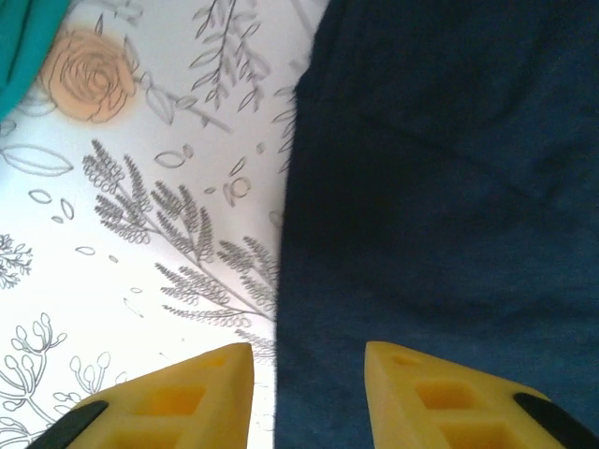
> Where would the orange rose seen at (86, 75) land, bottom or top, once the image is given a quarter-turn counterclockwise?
bottom
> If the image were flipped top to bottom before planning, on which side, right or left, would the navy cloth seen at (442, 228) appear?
right
